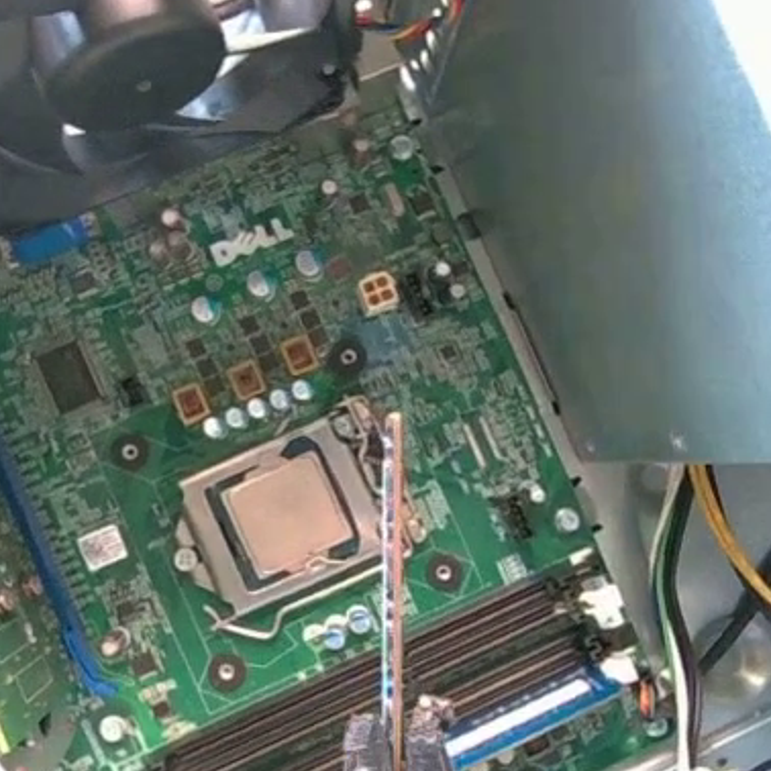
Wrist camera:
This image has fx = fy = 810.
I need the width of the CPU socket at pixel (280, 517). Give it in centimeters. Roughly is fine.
6
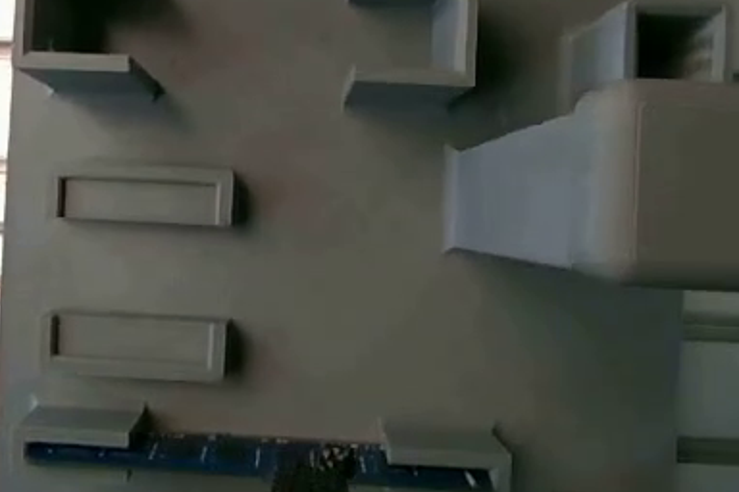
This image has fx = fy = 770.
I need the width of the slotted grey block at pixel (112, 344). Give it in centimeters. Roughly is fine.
2
